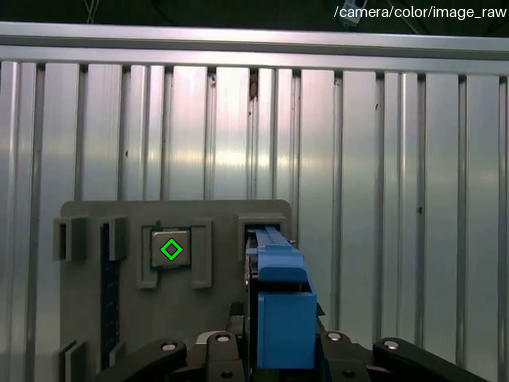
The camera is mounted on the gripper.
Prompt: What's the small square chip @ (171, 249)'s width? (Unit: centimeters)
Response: Close to 3.2 centimeters.

